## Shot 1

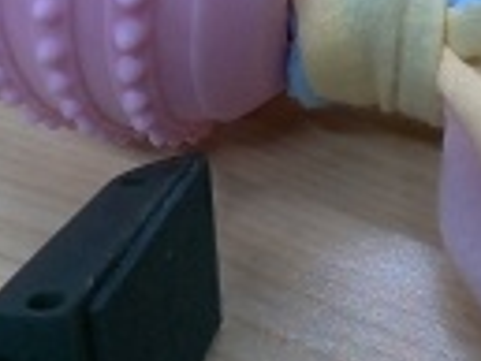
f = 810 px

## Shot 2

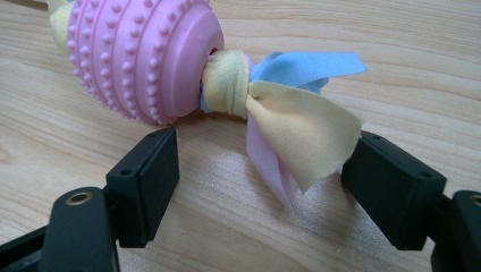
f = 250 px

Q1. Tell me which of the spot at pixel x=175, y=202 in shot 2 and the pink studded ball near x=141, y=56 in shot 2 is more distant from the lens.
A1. The spot at pixel x=175, y=202 in shot 2

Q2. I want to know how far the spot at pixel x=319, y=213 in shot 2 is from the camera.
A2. 0.096 m

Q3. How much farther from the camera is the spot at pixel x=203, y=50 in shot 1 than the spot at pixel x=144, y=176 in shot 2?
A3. 0.024 m

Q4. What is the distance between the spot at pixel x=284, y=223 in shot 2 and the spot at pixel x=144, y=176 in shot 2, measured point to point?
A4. 0.057 m

